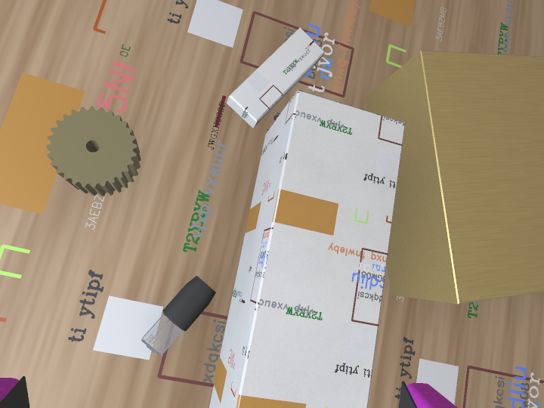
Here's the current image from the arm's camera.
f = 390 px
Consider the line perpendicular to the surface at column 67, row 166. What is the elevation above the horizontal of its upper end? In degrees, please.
90
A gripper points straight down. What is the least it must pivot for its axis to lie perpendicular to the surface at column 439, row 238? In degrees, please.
90
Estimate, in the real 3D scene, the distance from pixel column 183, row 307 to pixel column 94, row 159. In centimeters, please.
7.7
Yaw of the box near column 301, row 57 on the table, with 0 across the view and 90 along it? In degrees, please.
49
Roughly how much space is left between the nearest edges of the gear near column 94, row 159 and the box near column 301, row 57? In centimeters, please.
5.2
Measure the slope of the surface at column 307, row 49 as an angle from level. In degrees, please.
0
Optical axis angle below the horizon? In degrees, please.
74
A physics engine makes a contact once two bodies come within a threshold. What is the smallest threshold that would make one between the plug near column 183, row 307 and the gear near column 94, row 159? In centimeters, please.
5.5
